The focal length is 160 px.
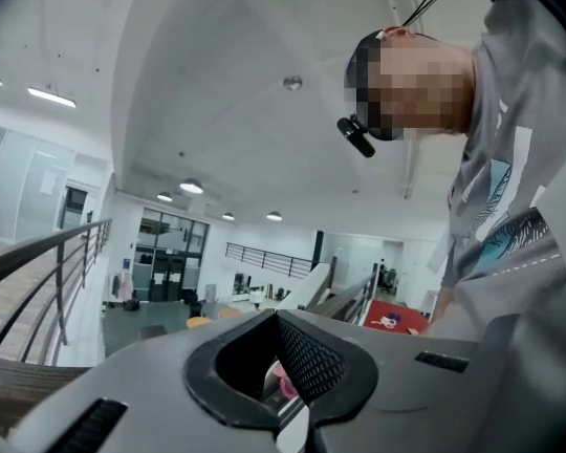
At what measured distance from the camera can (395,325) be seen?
3.606 ft

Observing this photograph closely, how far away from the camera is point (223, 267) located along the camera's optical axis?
9.388m

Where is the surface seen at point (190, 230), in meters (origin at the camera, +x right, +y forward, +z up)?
(-5.084, 7.896, -0.176)

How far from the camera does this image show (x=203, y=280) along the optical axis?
27.351ft

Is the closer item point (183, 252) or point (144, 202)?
point (144, 202)

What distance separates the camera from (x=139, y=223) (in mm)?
5543

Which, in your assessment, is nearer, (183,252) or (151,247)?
(151,247)

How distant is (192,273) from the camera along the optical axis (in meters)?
7.981

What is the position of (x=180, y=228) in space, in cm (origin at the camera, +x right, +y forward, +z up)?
(-541.2, 747.7, -5.2)

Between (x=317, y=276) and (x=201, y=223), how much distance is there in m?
7.000

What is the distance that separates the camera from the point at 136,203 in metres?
5.380

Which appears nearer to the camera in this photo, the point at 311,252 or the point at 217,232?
the point at 311,252

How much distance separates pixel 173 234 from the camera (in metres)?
7.140

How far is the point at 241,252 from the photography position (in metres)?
8.640

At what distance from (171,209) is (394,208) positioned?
363.07 inches

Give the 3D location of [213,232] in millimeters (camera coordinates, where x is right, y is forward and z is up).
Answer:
(-4094, 8810, -324)

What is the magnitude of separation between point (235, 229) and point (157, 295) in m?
5.709

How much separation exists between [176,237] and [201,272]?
245.6 centimetres

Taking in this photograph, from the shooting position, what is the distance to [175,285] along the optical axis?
715.3 centimetres

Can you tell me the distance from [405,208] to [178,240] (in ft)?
32.933

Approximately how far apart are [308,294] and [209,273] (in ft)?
22.141
